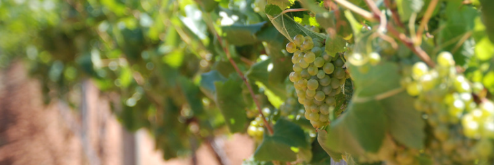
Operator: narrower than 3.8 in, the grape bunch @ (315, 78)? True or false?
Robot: True.
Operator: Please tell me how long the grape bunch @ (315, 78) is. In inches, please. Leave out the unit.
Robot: 4.7
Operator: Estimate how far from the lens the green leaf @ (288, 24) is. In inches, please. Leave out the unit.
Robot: 38.3
